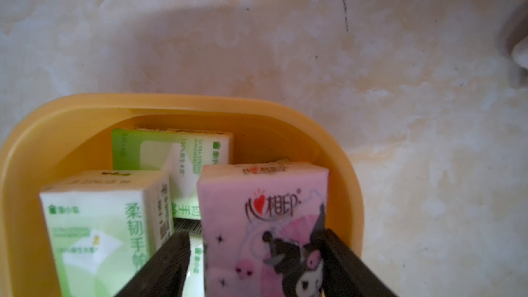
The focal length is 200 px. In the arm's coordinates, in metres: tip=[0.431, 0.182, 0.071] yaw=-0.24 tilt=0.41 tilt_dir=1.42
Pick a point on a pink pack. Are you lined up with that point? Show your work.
Pink pack: at (259, 204)
Going straight down, the gripper lands at: (250, 247)
Offset right in the image ≈ 0.004 m
Offset up in the image ≈ 0.027 m
Image right, in the arm's axes = (cos(yaw), sin(yaw)) = (cos(-0.24), sin(-0.24)) = (0.971, -0.238)
Image up, in the arm's axes = (-sin(yaw), cos(yaw)) = (0.238, 0.971)
Move = offset right × image right + offset up × image up = 0.004 × (0.971, -0.238) + 0.027 × (0.238, 0.971) = (0.010, 0.025) m
New position = tip + move = (0.431, 0.182) + (0.010, 0.025) = (0.441, 0.207) m
Length of the move = √(0.010² + 0.025²) = 0.027 m
Lined up (within 0.02 m)? 0.027 ≥ 0.02, so no
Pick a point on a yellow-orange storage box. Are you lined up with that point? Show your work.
Yellow-orange storage box: at (23, 150)
Going straight down, the gripper lands at: (250, 247)
Offset right in the image ≈ -0.107 m
Offset up in the image ≈ 0.044 m
Image right, in the arm's axes = (cos(yaw), sin(yaw)) = (cos(-0.24), sin(-0.24)) = (0.971, -0.238)
Image up, in the arm's axes = (-sin(yaw), cos(yaw)) = (0.238, 0.971)
Move = offset right × image right + offset up × image up = -0.107 × (0.971, -0.238) + 0.044 × (0.238, 0.971) = (-0.093, 0.068) m
New position = tip + move = (0.431, 0.182) + (-0.093, 0.068) = (0.338, 0.250) m
Length of the move = √((-0.093)² + 0.068²) = 0.115 m
Lined up (within 0.02 m)? 0.115 ≥ 0.02, so no
